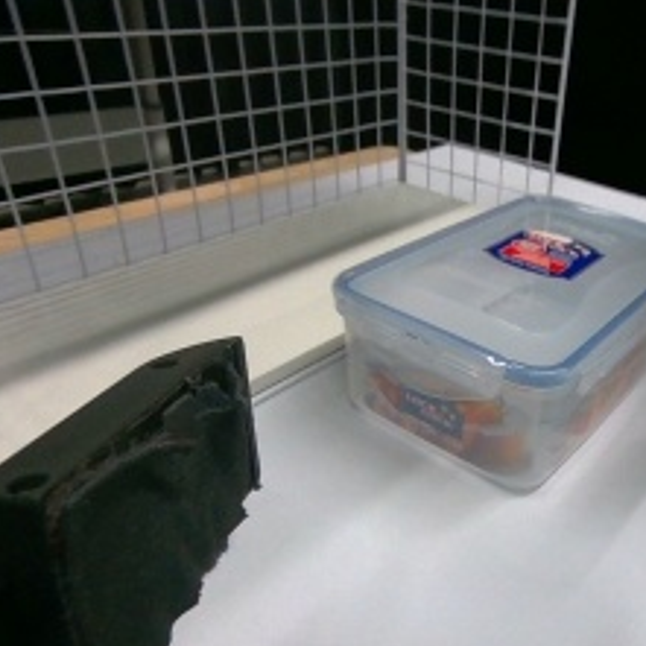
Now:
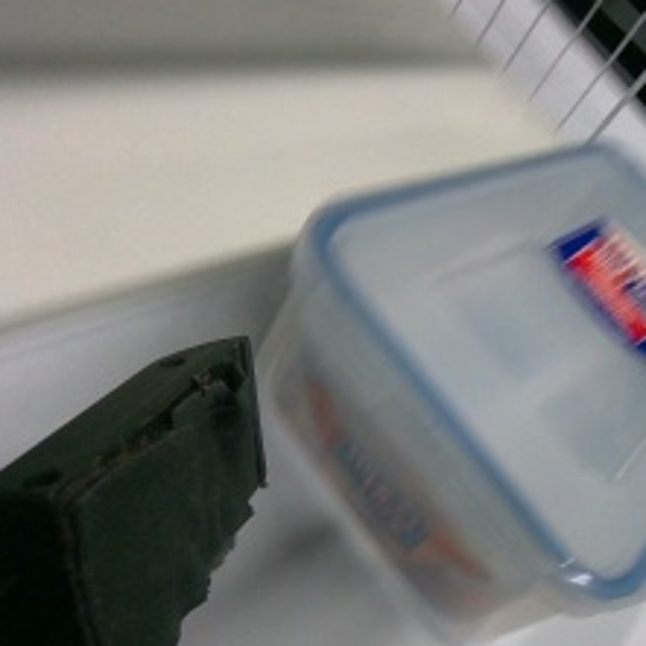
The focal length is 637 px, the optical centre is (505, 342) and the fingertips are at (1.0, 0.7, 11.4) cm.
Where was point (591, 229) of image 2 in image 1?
[515, 236]
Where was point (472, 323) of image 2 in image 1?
[443, 292]
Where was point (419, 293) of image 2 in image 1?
[407, 289]
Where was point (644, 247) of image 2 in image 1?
[556, 233]
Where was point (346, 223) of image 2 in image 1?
[358, 277]
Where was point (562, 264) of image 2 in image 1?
[495, 256]
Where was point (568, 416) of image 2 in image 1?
[512, 313]
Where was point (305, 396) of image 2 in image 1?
[373, 381]
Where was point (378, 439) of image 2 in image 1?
[410, 370]
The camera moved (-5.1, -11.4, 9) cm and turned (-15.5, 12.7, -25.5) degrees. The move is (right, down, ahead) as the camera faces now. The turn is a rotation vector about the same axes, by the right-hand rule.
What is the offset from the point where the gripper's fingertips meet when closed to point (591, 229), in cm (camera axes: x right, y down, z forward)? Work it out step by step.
In image 1: (515, 236)
Lens distortion: small
With the camera's turn undone = (515, 236) rotated by (15.5, -12.7, 25.5) degrees = (461, 32)
Parallax in y = 32 - 229 = -197 px
Pixels from centre = 32 - 342 = -310 px
Depth = (focal length * move down - pixels from centre * move ahead) / parallax = (637 * (-11.4) - (-310) * 9) / (-197) = (-7261.8 - (-2790)) / (-197) = -4471.8 / (-197) = 22.7 cm
Right of the camera = (x - centre x) * depth / focal length = (591 - 505) * 22.7 / 637 = 3.1 cm
Down from the camera = (y - centre y) * depth / focal length = (229 - 342) * 22.7 / 637 = -4.0 cm
Offset = (right, down, depth) - fingertips = (3.1, -4.0, 22.7) - (1.0, 0.7, 11.4) = (2.1, -4.7, 11.3) cm
Between the fingers? no
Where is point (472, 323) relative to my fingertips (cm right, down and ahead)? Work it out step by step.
In image 1: (443, 292)
Lens distortion: small
With the camera's turn undone = (443, 292) rotated by (15.5, -12.7, 25.5) degrees = (362, 51)
Parallax in y = 51 - 323 = -272 px
Pixels from centre = 51 - 342 = -291 px
Depth = (focal length * move down - pixels from centre * move ahead) / parallax = (637 * (-11.4) - (-291) * 9) / (-272) = (-7261.8 - (-2619)) / (-272) = -4642.8 / (-272) = 17.1 cm
Right of the camera = (x - centre x) * depth / focal length = (472 - 505) * 17.1 / 637 = -0.9 cm
Down from the camera = (y - centre y) * depth / focal length = (323 - 342) * 17.1 / 637 = -0.5 cm
Offset = (right, down, depth) - fingertips = (-0.9, -0.5, 17.1) - (1.0, 0.7, 11.4) = (-1.9, -1.2, 5.7) cm
Between the fingers? no
